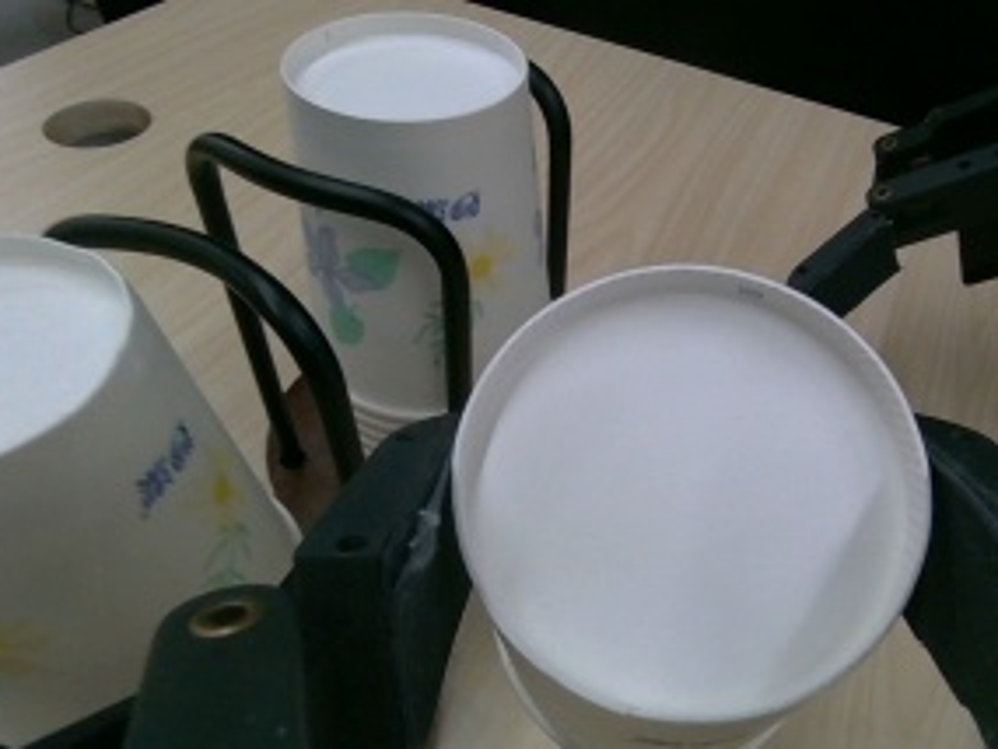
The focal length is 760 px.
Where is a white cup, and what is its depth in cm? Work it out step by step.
Pixel: (691, 481)
Edge pixels: (505, 649), (868, 346)
Apparent size = sqrt((868 - 505)^2 + (649 - 346)^2) = 473 px
Real size ≈ 5.3 cm
Depth = focal length * real size / apparent size = 760 * 5.3 / 473 = 8.5 cm
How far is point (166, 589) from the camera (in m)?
0.13
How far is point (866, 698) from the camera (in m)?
0.23
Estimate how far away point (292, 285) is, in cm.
32.3
